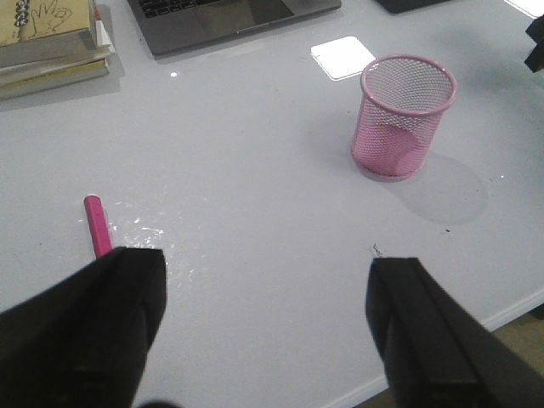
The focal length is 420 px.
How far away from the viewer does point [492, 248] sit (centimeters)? 40.0 cm.
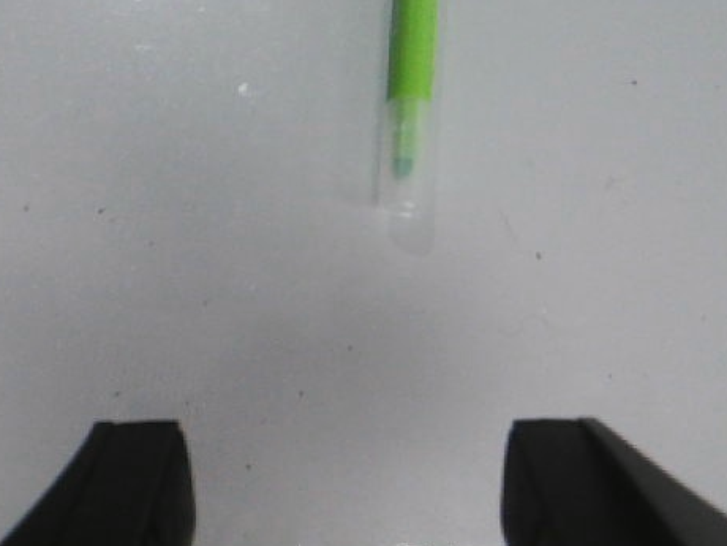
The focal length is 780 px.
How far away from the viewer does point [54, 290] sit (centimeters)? 26.2 cm.
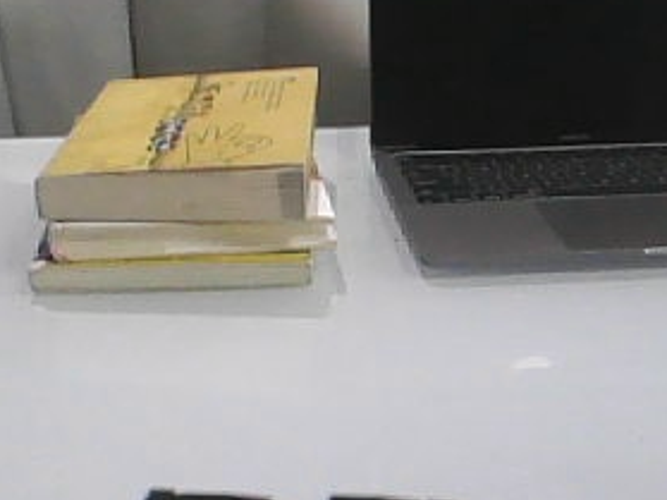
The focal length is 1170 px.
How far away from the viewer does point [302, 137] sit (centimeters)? 66.3 cm.
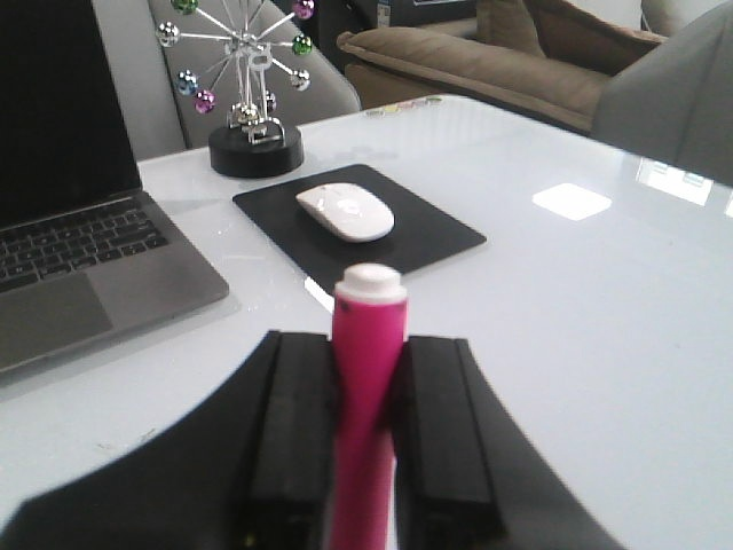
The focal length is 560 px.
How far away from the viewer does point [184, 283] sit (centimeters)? 42.7 cm.
